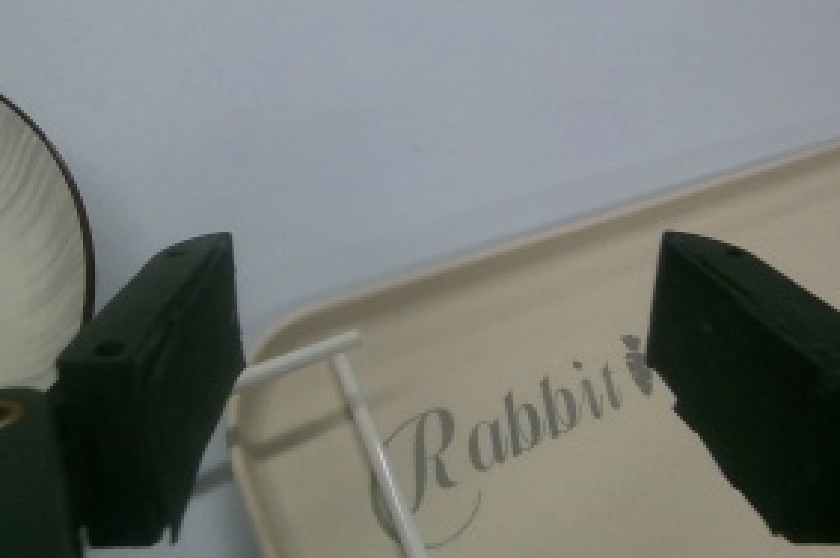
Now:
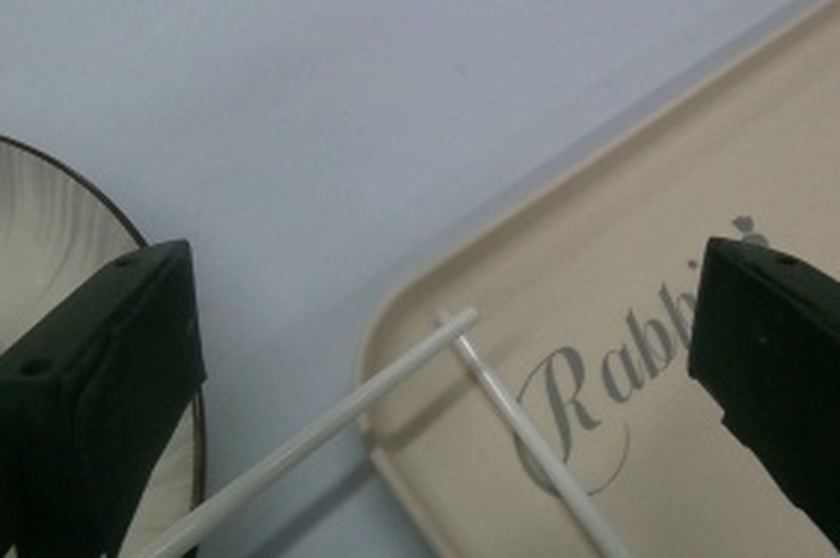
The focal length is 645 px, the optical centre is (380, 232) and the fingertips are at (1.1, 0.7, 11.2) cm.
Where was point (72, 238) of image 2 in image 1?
[19, 189]
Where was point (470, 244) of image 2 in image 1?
[377, 291]
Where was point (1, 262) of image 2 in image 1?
out of view
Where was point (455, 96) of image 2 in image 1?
[406, 171]
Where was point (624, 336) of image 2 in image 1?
[499, 413]
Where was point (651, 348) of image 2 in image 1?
[520, 429]
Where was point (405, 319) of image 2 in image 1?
[300, 341]
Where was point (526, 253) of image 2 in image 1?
[429, 317]
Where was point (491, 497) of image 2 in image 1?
[334, 526]
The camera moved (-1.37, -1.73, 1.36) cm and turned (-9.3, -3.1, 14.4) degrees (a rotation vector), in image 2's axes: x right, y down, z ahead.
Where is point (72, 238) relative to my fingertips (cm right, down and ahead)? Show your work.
Match in image 1: (19, 189)
Lens distortion: small
Corrected for the turn = (19, 189) rotated by (9.3, 3.1, -14.4) degrees = (47, 172)
Disparity in y = 172 − 238 = -66 px
Pixels from centre = 172 − 232 = -60 px
Depth = (focal length × move down − pixels from centre × move ahead) ÷ disparity = (645 × (-1.73) − (-60) × 1.36) ÷ (-66) = (-1115.85 − (-81.6)) ÷ (-66) = -1034.25 ÷ (-66) = 15.7 cm
Right of the camera = (x − centre x) × depth ÷ focal length = (72 − 380) × 15.7 ÷ 645 = -7.5 cm
Down from the camera = (y − centre y) × depth ÷ focal length = (238 − 232) × 15.7 ÷ 645 = 0.1 cm
From the fingertips = (right, down, depth) − fingertips = (-7.5, 0.1, 15.7) − (1.1, 0.7, 11.2) = (-8.6, -0.6, 4.5) cm
Is that point where the fingertips would close? no
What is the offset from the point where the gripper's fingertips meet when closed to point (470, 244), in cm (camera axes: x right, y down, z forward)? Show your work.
Match in image 1: (377, 291)
Lens distortion: small
Corrected for the turn = (377, 291) rotated by (9.3, 3.1, -14.4) degrees = (413, 182)
Disparity in y = 182 − 244 = -62 px
Pixels from centre = 182 − 232 = -50 px
Depth = (focal length × move down − pixels from centre × move ahead) ÷ disparity = (645 × (-1.73) − (-50) × 1.36) ÷ (-62) = (-1115.85 − (-68)) ÷ (-62) = -1047.85 ÷ (-62) = 16.9 cm
Right of the camera = (x − centre x) × depth ÷ focal length = (470 − 380) × 16.9 ÷ 645 = 2.4 cm
Down from the camera = (y − centre y) × depth ÷ focal length = (244 − 232) × 16.9 ÷ 645 = 0.3 cm
From the fingertips = (right, down, depth) − fingertips = (2.4, 0.3, 16.9) − (1.1, 0.7, 11.2) = (1.3, -0.4, 5.7) cm
Is that point where the fingertips would close? no
